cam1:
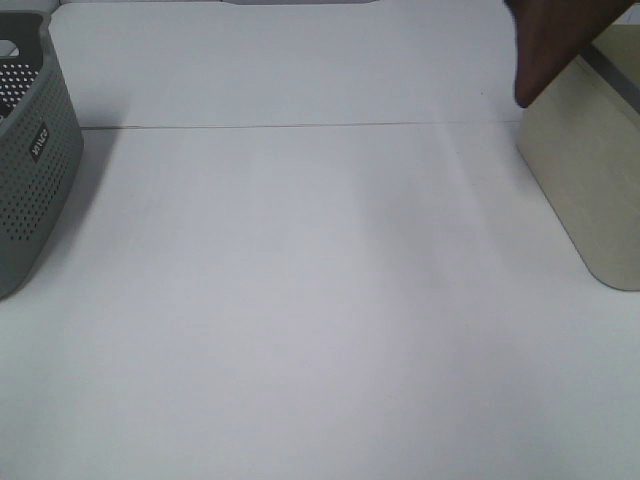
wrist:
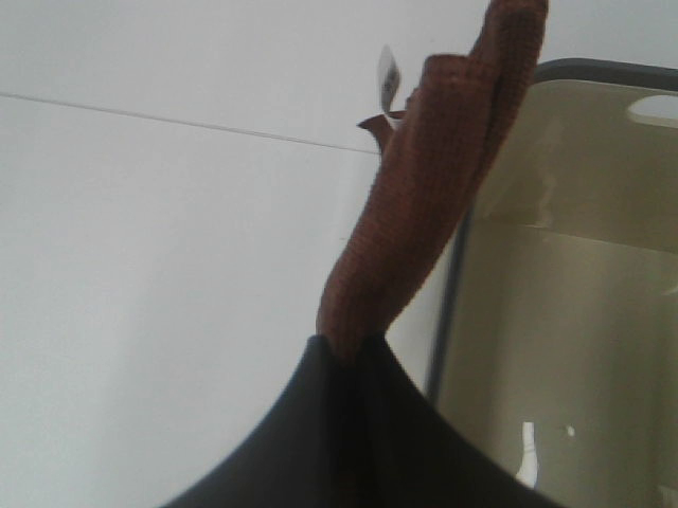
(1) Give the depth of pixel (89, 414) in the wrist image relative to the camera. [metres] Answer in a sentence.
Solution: Its depth is about 0.433 m.
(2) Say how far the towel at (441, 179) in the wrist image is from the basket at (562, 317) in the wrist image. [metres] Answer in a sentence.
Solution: I get 0.366 m.
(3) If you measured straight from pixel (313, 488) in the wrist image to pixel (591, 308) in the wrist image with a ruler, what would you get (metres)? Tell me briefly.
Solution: Somewhere around 0.416 m.
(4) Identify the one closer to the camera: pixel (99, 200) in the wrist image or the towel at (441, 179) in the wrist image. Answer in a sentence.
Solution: The towel at (441, 179) in the wrist image is nearer.
